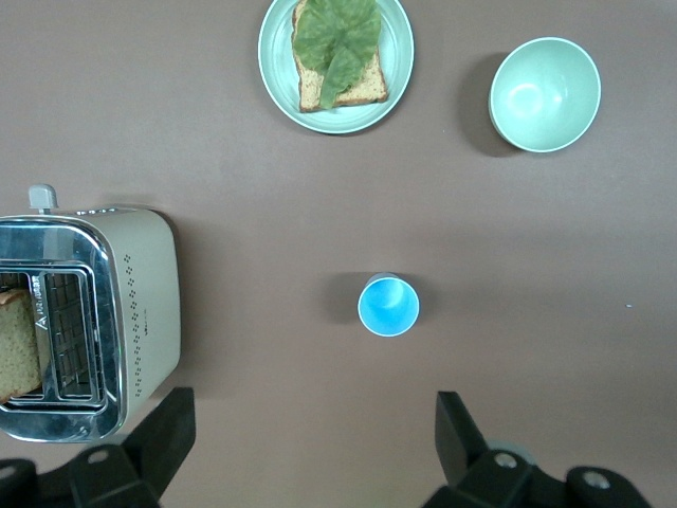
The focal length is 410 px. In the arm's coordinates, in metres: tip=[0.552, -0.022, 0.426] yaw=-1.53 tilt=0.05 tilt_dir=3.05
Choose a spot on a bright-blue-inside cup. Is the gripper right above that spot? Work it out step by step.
Bright-blue-inside cup: at (389, 305)
Going straight down, the gripper lands at: (336, 261)
Gap right in the image ≈ 0.074 m
Gap up in the image ≈ -0.063 m
Image right, in the arm's axes = (cos(yaw), sin(yaw)) = (cos(-1.53), sin(-1.53)) = (0.041, -0.999)
Image up, in the arm's axes = (-sin(yaw), cos(yaw)) = (0.999, 0.041)
Move = gap right * image right + gap up * image up = 0.074 * (0.041, -0.999) + (-0.063) * (0.999, 0.041) = (-0.060, -0.077) m
Target = tip + move = (0.552, -0.022) + (-0.060, -0.077) = (0.492, -0.099) m
Distance to move = sqrt((-0.060)^2 + (-0.077)^2) = 0.098 m
Lined up (within 0.02 m)? 0.098 >= 0.02, so no
